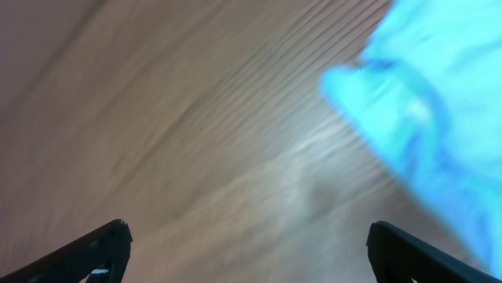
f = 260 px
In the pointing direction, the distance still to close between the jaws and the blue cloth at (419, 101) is 14.2 centimetres.
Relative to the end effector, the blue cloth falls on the right.
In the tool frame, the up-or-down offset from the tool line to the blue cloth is 1.1 centimetres up.
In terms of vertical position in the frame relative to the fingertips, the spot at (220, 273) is further down.
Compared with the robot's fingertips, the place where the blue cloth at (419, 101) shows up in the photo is higher.
